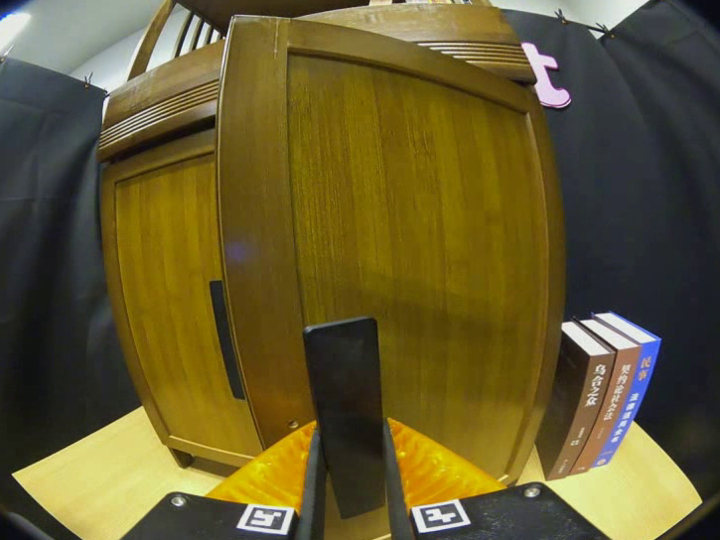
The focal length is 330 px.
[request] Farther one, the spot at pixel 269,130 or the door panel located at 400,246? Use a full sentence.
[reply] Ranking the spot at pixel 269,130 and the door panel located at 400,246 by depth, the farther comes out as the door panel located at 400,246.
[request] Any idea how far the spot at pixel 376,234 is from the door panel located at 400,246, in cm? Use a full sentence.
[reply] The actual distance between the spot at pixel 376,234 and the door panel located at 400,246 is close to 1.5 centimeters.
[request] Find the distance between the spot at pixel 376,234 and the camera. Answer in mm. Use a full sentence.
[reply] From the viewpoint of this photo, the spot at pixel 376,234 is 155 millimeters away.
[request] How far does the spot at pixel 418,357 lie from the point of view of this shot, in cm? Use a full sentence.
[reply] Along the camera's viewing axis, the spot at pixel 418,357 is 16.8 centimeters out.
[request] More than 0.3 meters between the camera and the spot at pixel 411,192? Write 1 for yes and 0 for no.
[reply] 0
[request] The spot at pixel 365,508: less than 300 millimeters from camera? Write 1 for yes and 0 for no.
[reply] 1
